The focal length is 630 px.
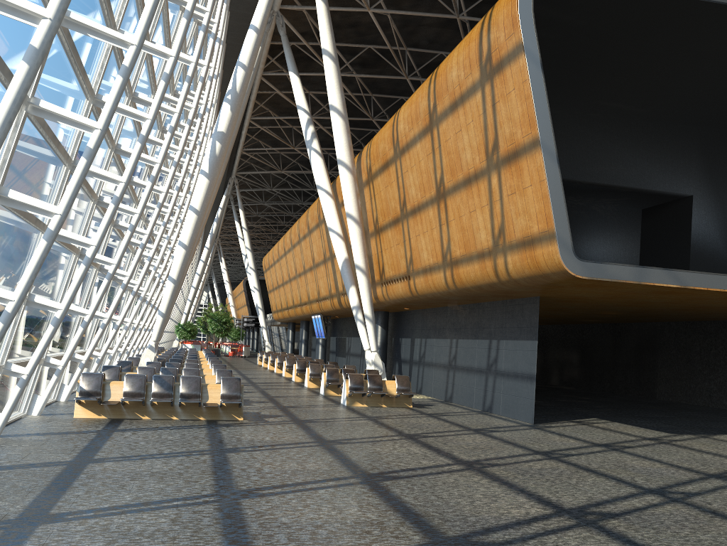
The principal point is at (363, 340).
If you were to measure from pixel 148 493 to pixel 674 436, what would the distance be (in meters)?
11.6

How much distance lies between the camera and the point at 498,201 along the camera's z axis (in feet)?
40.7

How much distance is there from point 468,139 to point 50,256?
836 centimetres

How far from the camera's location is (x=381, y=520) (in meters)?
6.16

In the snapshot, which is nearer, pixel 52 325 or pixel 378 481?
pixel 378 481

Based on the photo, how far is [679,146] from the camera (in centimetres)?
1848

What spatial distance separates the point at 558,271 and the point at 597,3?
514cm

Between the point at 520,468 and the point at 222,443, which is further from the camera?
the point at 222,443

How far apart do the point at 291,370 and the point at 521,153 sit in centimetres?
1906

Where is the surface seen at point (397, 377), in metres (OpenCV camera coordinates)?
(0.96, 1.01, 17.51)

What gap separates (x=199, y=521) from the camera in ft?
19.1

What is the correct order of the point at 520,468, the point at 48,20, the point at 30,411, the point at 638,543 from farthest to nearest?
the point at 30,411 > the point at 520,468 > the point at 638,543 > the point at 48,20

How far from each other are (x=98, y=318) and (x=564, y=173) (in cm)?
1292

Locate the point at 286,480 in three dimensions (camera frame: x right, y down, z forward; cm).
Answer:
(-95, 171, 770)

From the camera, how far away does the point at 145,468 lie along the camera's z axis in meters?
7.95

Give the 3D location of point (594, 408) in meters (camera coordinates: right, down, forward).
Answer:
(7.38, 2.15, 19.99)

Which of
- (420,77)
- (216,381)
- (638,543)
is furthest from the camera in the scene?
(420,77)

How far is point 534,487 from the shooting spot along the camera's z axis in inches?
314

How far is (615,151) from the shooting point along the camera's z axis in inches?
705

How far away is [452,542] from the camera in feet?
18.3

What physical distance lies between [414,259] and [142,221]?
9.22m

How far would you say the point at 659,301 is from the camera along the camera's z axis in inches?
569

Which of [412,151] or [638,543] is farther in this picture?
[412,151]
